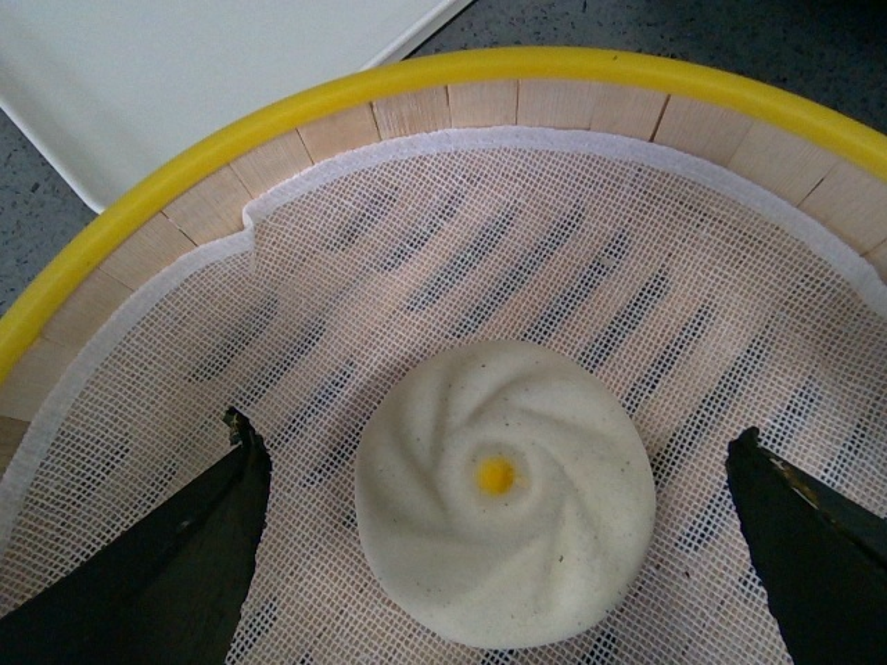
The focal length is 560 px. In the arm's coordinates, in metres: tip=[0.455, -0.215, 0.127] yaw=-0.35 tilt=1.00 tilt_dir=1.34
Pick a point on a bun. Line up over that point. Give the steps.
Bun: pixel (503, 491)
Going straight down, the gripper lands at: (491, 457)
Error right in the picture ≈ 0.003 m
Error up in the picture ≈ -0.008 m
Picture right, in the arm's axes = (cos(yaw), sin(yaw)) = (cos(-0.35), sin(-0.35)) = (0.939, -0.343)
Picture up, in the arm's axes = (-sin(yaw), cos(yaw)) = (0.343, 0.939)
Move = error right × picture right + error up × picture up = 0.003 × (0.939, -0.343) + (-0.008) × (0.343, 0.939) = (0.000, -0.009) m
Target = tip + move = (0.455, -0.215) + (0.000, -0.009) = (0.455, -0.224) m
Length of the move = √(0.000² + (-0.009)²) = 0.009 m
Already lined up (within 0.02 m)? 0.009 < 0.02, so yes
